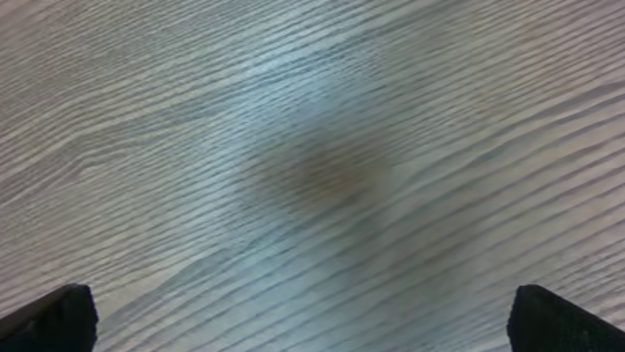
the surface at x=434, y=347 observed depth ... 28 centimetres
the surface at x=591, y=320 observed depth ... 8 centimetres
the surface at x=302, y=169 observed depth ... 27 centimetres
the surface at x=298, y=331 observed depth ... 28 centimetres
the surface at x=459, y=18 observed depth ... 26 centimetres
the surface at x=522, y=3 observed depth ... 26 centimetres
